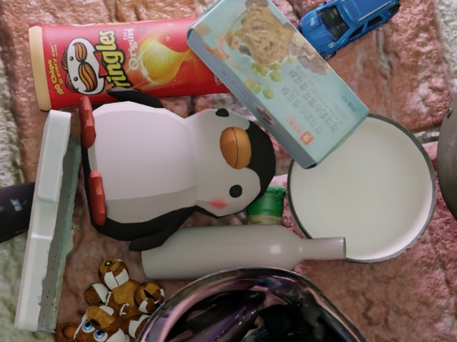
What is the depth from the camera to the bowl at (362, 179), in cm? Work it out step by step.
Edge pixels: (303, 234), (428, 156)
True size across the line of sight ~ 15.2 cm
Size in pixels = sqrt((428 - 303)**2 + (234 - 156)**2) = 147 px
Focal length ~ 810 px
Depth = focal length * true size / size in pixels = 810 * 15.2 / 147 = 83.8 cm
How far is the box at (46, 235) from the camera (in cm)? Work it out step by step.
Edge pixels: (69, 112), (36, 331)
True size across the line of sight ~ 20.9 cm
Size in pixels = sqrt((69 - 36)**2 + (331 - 112)**2) = 221 px
Depth = focal length * true size / size in pixels = 810 * 20.9 / 221 = 76.6 cm
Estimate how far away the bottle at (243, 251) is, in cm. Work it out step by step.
Edge pixels: (140, 258), (344, 238)
True size across the line of sight ~ 19.9 cm
Size in pixels = sqrt((344 - 140)**2 + (258 - 238)**2) = 205 px
Depth = focal length * true size / size in pixels = 810 * 19.9 / 205 = 78.6 cm
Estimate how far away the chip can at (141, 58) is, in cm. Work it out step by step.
Edge pixels: (38, 106), (226, 87)
True size across the line of sight ~ 19.0 cm
Size in pixels = sqrt((226 - 38)**2 + (106 - 87)**2) = 189 px
Depth = focal length * true size / size in pixels = 810 * 19.0 / 189 = 81.4 cm
